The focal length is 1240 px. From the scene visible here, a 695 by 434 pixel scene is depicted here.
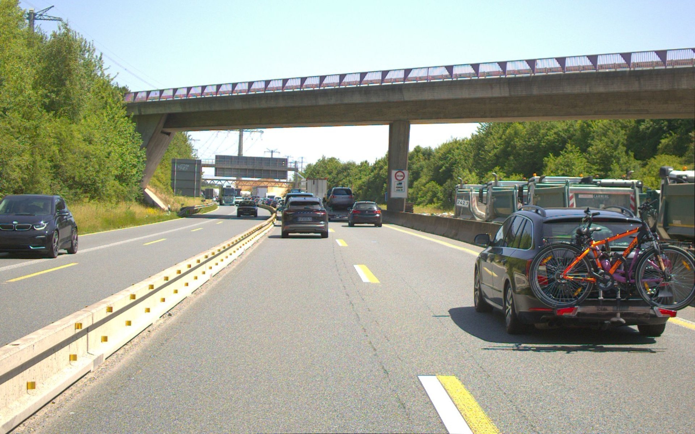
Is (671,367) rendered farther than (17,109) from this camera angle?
No

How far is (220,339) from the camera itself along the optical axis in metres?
13.4

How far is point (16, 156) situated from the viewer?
163ft

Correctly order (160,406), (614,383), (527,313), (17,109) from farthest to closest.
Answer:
(17,109) → (527,313) → (614,383) → (160,406)

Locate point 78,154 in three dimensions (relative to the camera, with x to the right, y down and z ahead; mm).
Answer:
(-13729, -2943, 63719)

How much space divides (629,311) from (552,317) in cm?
87

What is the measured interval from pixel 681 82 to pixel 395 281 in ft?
155

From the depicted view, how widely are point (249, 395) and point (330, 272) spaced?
51.7 ft

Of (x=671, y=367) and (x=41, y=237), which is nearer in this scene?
(x=671, y=367)

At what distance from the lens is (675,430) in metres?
8.25

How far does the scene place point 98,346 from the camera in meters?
10.9

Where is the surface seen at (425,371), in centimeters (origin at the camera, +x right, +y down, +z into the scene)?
(71, 139, 1091)

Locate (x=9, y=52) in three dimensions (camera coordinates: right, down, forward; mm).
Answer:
(-15103, -7168, 55857)

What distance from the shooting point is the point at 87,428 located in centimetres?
820

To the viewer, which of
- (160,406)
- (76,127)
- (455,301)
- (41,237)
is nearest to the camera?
(160,406)

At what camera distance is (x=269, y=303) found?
58.3 ft

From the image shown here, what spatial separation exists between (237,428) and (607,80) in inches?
2529

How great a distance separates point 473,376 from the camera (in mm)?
10631

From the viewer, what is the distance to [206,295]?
19.2 m

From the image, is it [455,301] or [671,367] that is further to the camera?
[455,301]

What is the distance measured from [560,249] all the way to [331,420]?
4.15 metres

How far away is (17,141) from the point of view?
49991mm

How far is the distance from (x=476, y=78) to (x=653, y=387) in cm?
6930
